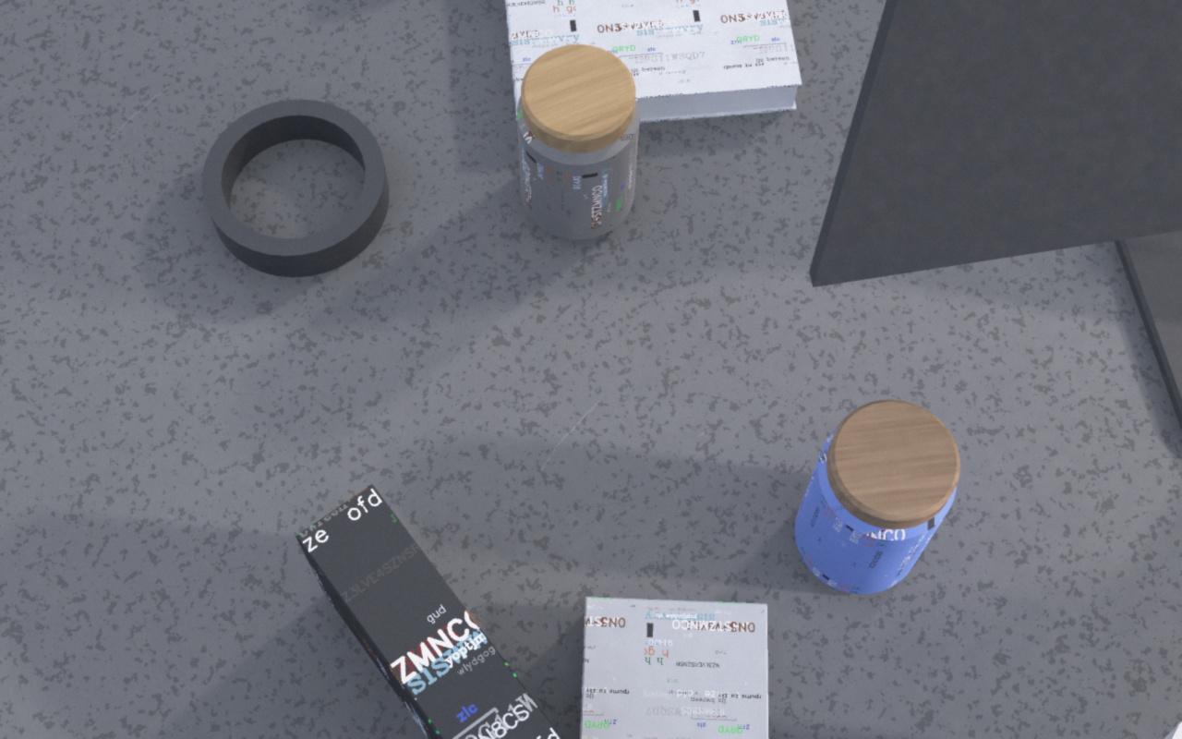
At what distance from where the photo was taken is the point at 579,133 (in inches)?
30.03

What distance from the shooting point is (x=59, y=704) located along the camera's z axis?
748 mm

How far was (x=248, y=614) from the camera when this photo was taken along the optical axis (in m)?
0.767

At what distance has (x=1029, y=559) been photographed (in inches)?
30.78

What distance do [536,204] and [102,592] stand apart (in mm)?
291

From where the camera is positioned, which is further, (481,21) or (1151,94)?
(481,21)

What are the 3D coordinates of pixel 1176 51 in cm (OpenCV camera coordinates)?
(21.4, -11.6, 58.2)

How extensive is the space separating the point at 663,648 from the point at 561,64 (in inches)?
11.25

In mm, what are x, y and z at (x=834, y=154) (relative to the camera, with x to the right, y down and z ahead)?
(134, -119, 878)

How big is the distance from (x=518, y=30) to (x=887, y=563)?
363 mm

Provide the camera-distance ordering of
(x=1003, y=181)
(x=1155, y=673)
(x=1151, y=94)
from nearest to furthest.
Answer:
(x=1151, y=94)
(x=1003, y=181)
(x=1155, y=673)

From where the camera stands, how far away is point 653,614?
741 mm

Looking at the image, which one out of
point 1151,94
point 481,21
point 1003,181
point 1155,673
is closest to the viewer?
point 1151,94

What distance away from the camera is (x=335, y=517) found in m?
0.695

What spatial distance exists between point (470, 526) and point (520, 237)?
0.541 ft

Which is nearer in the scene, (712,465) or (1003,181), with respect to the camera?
(1003,181)

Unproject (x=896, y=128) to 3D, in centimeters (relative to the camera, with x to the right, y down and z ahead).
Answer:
(11.5, -9.0, 59.6)

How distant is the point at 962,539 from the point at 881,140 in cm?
26.1

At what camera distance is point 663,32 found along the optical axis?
0.880 meters

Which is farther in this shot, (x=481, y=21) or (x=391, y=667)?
(x=481, y=21)

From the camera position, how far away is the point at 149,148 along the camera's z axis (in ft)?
2.871

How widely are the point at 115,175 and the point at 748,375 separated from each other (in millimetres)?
361

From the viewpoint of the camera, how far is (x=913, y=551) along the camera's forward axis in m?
0.718
